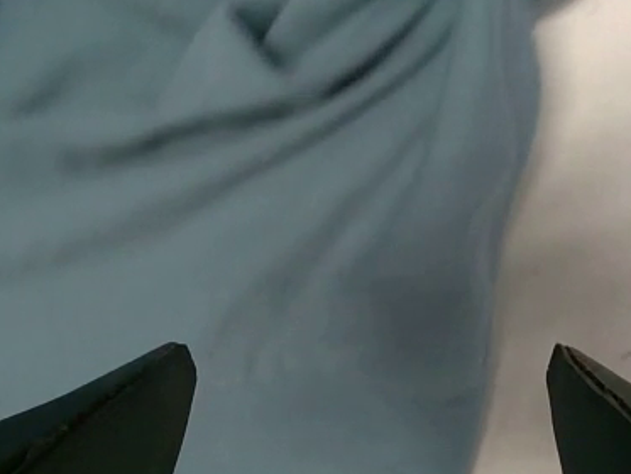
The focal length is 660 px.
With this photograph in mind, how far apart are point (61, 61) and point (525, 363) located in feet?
0.675

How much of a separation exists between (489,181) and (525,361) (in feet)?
0.236

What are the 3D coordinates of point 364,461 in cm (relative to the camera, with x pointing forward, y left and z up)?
(27.3, -2.1, -9.4)

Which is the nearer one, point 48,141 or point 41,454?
point 41,454

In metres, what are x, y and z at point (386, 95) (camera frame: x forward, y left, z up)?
(0.236, -0.025, 0.049)

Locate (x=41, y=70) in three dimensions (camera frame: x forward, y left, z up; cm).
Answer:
(25.9, 9.9, 6.0)

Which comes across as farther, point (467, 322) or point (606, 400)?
point (467, 322)

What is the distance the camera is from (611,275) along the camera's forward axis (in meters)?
0.234

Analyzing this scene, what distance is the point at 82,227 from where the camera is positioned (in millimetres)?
271

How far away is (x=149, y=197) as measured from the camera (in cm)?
26.2

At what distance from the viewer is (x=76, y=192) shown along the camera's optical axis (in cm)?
26.8

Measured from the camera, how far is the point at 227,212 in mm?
258

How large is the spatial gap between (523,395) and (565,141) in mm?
100

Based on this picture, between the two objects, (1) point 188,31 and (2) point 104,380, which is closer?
(2) point 104,380

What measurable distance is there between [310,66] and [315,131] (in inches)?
0.87

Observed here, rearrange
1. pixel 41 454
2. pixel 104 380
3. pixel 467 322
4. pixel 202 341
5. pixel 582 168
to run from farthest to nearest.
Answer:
1. pixel 202 341
2. pixel 467 322
3. pixel 582 168
4. pixel 104 380
5. pixel 41 454

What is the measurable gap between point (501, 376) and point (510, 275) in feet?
0.138

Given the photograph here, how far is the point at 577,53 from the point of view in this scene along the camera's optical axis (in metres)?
0.220

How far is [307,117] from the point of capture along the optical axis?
0.796ft

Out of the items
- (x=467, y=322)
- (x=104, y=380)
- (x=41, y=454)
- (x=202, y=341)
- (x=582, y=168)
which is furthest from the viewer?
(x=202, y=341)

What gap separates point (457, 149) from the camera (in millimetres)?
235

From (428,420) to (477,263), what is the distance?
0.069 meters

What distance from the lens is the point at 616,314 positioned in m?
0.237
